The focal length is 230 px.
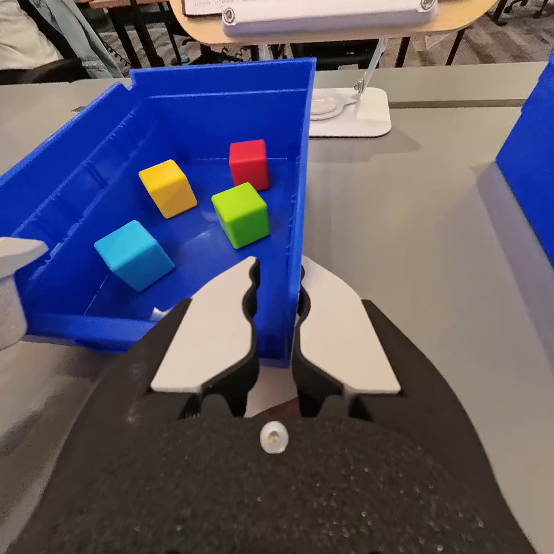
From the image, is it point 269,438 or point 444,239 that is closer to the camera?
point 269,438

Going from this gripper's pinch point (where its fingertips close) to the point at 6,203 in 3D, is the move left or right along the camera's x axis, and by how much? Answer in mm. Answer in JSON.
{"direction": "left", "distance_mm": 186}

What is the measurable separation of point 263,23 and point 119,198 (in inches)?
9.20

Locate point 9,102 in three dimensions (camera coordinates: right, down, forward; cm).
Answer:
(-66.0, -42.9, 57.2)

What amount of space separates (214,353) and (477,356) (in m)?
0.193

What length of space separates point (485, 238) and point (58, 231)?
1.253 feet

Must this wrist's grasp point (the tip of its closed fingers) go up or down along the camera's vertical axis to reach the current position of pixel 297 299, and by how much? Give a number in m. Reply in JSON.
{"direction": "down", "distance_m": 0.020}

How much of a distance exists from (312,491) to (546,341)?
228 mm

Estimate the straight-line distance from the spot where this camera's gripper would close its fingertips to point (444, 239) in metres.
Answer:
0.186

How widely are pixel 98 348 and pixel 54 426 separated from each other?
0.216 ft

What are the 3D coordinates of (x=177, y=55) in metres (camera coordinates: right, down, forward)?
(-1.120, -2.489, 2.612)

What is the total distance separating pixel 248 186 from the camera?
225 mm

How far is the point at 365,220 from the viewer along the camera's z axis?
0.250m

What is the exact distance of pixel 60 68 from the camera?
80.2 centimetres

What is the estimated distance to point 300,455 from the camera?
4.7 centimetres

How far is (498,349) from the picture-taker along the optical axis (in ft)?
0.555

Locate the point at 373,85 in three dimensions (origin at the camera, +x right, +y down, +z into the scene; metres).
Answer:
(0.180, -0.356, 0.432)

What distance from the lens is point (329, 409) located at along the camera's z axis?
0.058 m

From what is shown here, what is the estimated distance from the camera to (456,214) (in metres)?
0.244

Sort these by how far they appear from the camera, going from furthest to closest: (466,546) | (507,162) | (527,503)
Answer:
(507,162)
(527,503)
(466,546)

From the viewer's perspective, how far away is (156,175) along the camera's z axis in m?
0.247

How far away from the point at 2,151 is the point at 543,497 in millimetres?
777

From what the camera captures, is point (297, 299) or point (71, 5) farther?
point (71, 5)

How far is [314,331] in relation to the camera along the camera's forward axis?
7.9 cm

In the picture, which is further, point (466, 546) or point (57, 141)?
point (57, 141)

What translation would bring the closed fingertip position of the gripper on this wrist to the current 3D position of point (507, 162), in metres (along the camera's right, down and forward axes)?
(0.261, -0.120, 0.119)

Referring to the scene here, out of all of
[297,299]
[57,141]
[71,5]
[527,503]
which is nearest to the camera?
[297,299]
